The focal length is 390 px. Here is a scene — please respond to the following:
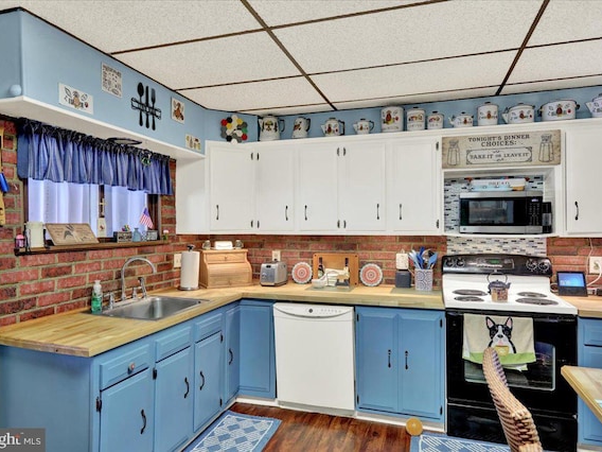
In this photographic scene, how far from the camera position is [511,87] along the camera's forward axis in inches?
111

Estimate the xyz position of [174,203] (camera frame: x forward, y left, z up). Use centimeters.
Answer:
(337, 109, 20)

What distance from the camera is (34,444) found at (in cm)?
191

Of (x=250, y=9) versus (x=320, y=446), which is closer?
(x=250, y=9)

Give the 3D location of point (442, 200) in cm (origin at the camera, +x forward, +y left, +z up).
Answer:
(296, -109, 20)

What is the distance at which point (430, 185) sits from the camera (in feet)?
9.75

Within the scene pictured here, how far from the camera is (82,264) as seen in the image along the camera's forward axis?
2465mm

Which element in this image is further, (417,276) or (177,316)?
(417,276)

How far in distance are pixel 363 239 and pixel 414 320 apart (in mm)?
933

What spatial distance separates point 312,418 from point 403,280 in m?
1.28

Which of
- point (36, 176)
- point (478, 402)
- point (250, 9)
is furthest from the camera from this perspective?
point (478, 402)

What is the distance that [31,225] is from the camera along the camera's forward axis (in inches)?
85.0

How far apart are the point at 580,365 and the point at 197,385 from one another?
2.45m

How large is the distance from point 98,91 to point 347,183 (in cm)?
185

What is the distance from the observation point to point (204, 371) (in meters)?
2.68

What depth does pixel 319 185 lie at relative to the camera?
3.26 meters

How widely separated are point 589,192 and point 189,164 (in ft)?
10.0

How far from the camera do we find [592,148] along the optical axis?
2.64 m

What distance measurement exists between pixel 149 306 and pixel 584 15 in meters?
3.08

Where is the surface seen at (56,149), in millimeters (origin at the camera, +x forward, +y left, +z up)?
(2266, 1398, 441)

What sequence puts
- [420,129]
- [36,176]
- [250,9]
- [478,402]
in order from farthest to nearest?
[420,129] → [478,402] → [36,176] → [250,9]

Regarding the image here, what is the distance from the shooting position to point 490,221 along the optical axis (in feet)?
9.48
